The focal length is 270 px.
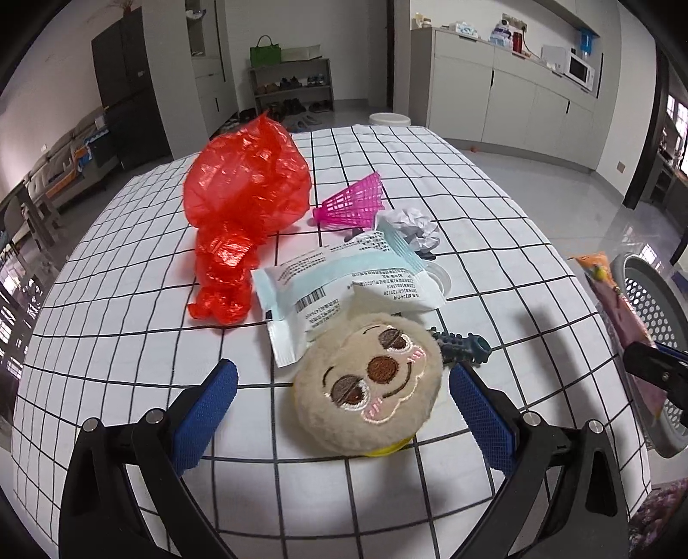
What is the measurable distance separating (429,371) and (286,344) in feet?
0.262

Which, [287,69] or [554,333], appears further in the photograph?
[287,69]

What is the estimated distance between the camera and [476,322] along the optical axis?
0.171 metres

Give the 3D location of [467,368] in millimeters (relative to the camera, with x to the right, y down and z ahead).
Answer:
(51, 33, 98)

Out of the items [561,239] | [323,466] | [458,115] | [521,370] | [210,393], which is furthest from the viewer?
[458,115]

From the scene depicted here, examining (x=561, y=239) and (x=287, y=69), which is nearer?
(x=561, y=239)

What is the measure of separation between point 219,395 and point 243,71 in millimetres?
3112

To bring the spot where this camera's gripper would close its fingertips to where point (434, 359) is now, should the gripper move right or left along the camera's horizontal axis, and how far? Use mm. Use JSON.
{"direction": "right", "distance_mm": 43}

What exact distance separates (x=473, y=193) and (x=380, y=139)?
212 millimetres

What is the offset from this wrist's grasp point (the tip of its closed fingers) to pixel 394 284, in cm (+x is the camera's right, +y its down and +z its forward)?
(3.0, -3.7, 2.4)

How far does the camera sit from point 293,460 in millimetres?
120

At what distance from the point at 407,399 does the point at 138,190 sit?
1.821ft

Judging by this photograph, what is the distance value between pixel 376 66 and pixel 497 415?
10.259 ft

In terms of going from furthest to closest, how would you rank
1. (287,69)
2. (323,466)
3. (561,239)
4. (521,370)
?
(287,69)
(561,239)
(521,370)
(323,466)

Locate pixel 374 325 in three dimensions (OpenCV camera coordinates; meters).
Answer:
(0.015, 0.018, 0.129)

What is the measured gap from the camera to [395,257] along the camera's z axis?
0.540ft

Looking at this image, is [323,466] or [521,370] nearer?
[323,466]

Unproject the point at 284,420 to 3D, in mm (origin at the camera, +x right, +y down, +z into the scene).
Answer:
(-34, 75, 135)

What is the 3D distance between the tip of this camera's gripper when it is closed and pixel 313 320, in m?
0.027

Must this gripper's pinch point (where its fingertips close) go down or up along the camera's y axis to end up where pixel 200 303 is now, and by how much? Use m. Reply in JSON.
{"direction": "up", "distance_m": 0.024}

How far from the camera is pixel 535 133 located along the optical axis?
4.334ft

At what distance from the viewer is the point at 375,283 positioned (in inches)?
5.88

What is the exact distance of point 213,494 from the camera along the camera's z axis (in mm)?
101

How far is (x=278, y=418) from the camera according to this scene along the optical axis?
13.5cm

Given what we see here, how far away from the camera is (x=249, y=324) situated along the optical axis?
0.178m

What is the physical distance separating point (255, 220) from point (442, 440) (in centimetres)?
18.7

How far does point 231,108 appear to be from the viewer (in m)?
2.025
